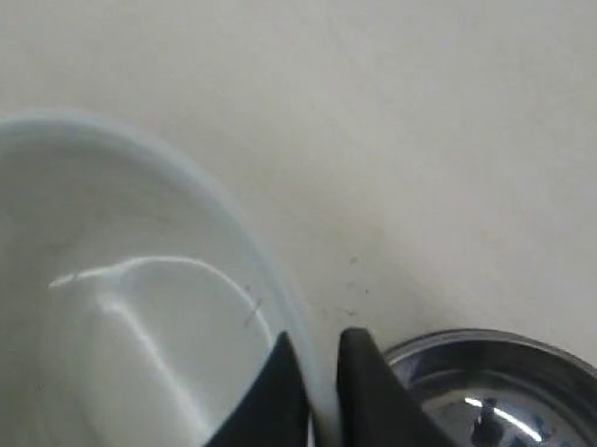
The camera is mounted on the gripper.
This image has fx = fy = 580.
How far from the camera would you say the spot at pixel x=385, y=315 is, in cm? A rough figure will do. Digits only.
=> 30
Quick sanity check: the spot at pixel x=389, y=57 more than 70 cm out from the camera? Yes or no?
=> No
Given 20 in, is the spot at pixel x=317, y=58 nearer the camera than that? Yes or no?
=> Yes
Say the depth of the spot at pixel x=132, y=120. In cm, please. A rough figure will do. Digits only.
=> 33
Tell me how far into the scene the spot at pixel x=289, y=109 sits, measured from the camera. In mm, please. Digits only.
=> 321
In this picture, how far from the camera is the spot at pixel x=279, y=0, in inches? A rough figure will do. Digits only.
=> 13
